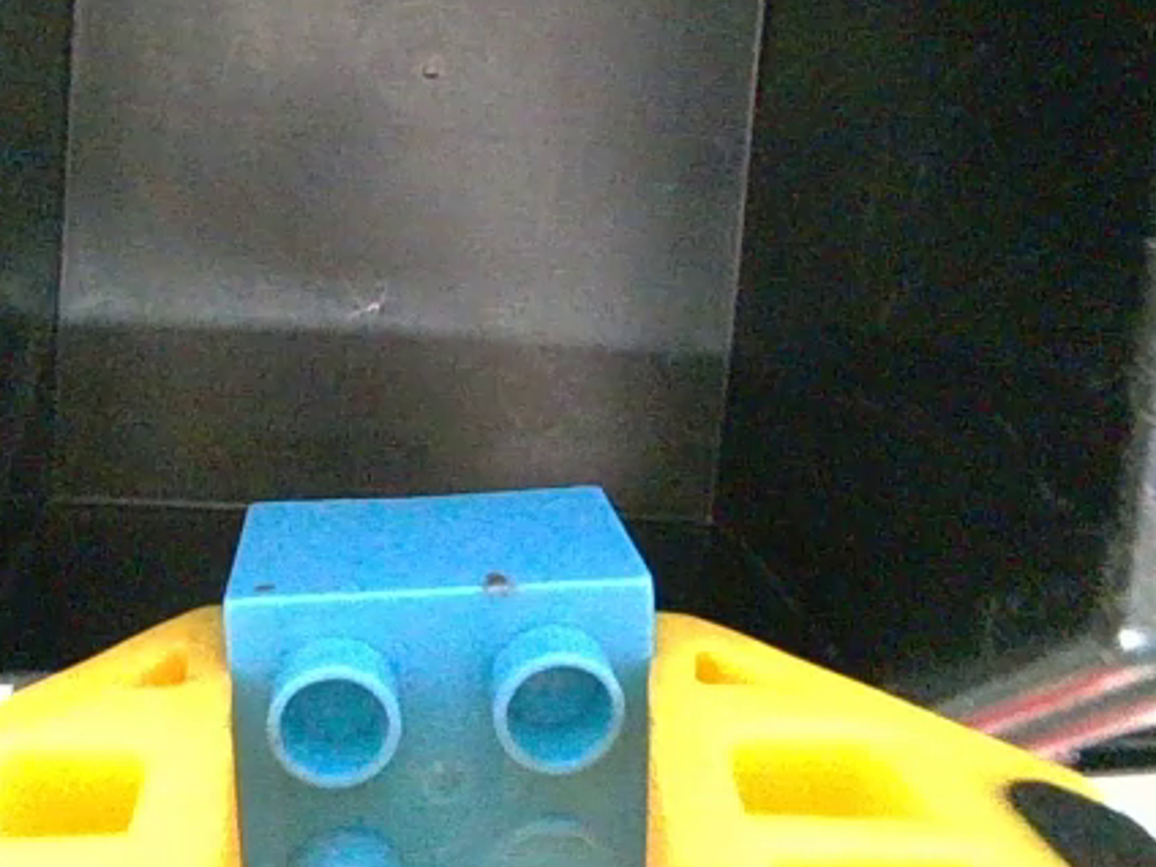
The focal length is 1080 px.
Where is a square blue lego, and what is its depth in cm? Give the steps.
Pixel: (443, 655)
Edge pixels: (235, 711), (647, 711)
Size in the image = 647 - 235 = 412 px
True size ≈ 3.0 cm
Distance from the camera = focal length × true size / size in the image = 1080 × 3.0 / 412 = 7.9 cm
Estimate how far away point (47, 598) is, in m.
0.128
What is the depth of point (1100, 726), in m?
0.102
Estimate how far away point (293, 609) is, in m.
0.076
